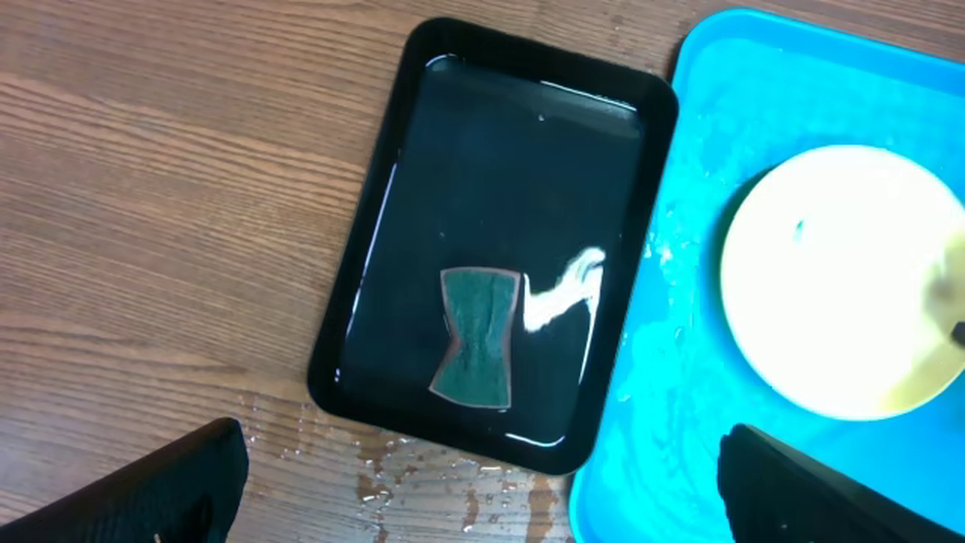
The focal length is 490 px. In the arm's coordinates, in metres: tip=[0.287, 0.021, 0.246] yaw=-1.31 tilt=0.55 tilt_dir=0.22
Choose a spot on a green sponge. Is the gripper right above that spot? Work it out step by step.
Green sponge: pixel (481, 338)
Going straight down, the gripper lands at: (472, 357)
Offset right in the picture ~ 0.006 m
Offset up in the picture ~ 0.013 m
Picture right, in the arm's axes = (cos(yaw), sin(yaw)) = (cos(-1.31), sin(-1.31)) = (0.258, -0.966)
Picture up, in the arm's axes = (-sin(yaw), cos(yaw)) = (0.966, 0.258)
Move = offset right * picture right + offset up * picture up = 0.006 * (0.258, -0.966) + 0.013 * (0.966, 0.258) = (0.014, -0.002) m
Goal = tip + move = (0.287, 0.021) + (0.014, -0.002) = (0.301, 0.019) m
Distance to move = sqrt(0.014**2 + (-0.002)**2) = 0.014 m
Lined up (within 0.02 m)? 0.014 < 0.02, so yes
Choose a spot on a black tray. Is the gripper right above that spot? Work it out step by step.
Black tray: pixel (498, 180)
Going straight down, the gripper lands at: (472, 357)
Offset right in the picture ~ 0.017 m
Offset up in the picture ~ 0.125 m
Picture right, in the arm's axes = (cos(yaw), sin(yaw)) = (cos(-1.31), sin(-1.31)) = (0.258, -0.966)
Picture up, in the arm's axes = (-sin(yaw), cos(yaw)) = (0.966, 0.258)
Move = offset right * picture right + offset up * picture up = 0.017 * (0.258, -0.966) + 0.125 * (0.966, 0.258) = (0.125, 0.016) m
Goal = tip + move = (0.287, 0.021) + (0.125, 0.016) = (0.412, 0.037) m
Distance to move = sqrt(0.125**2 + 0.016**2) = 0.126 m
Lined up (within 0.02 m)? 0.126 >= 0.02, so no
